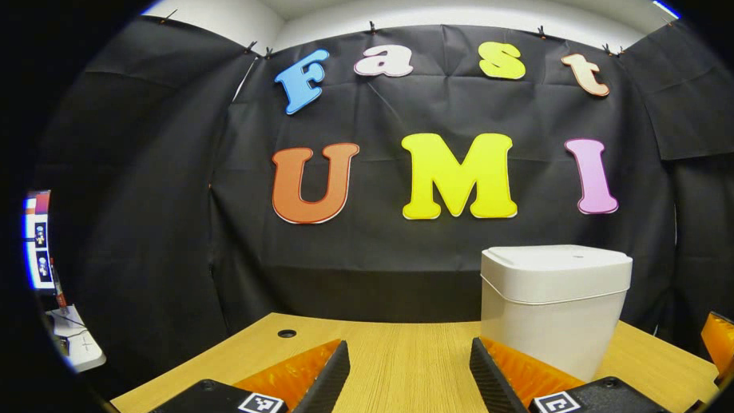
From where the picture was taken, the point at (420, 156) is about 742 millimetres away.
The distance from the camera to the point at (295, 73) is 929 millimetres.
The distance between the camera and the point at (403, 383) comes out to 332 millimetres.
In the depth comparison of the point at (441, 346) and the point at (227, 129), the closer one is the point at (441, 346).
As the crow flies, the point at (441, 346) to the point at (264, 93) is 1189 millimetres.
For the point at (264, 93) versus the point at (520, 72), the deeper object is the point at (264, 93).
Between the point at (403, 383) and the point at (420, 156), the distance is 663 millimetres.
